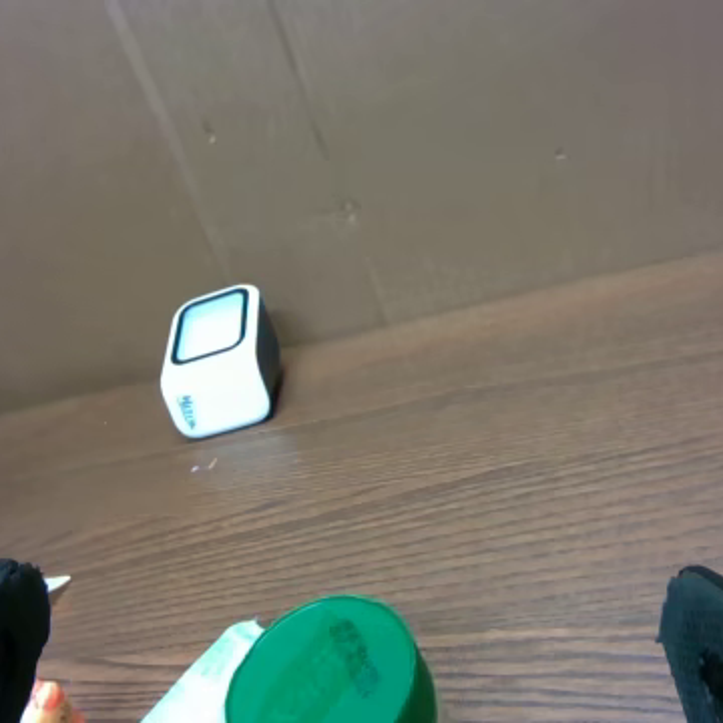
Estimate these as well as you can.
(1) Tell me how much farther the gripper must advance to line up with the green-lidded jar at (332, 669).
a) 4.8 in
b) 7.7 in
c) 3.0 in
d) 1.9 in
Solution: c) 3.0 in
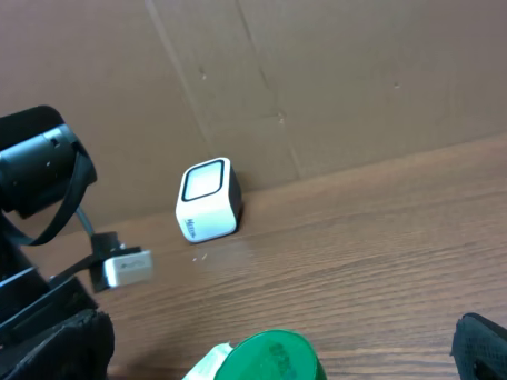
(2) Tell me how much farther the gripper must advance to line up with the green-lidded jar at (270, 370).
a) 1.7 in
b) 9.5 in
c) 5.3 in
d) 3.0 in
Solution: d) 3.0 in
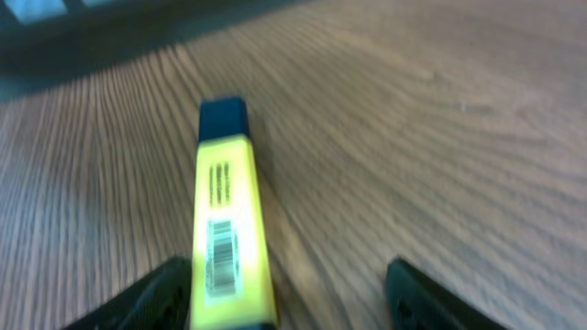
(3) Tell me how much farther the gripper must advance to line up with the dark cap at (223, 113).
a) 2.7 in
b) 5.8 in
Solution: a) 2.7 in
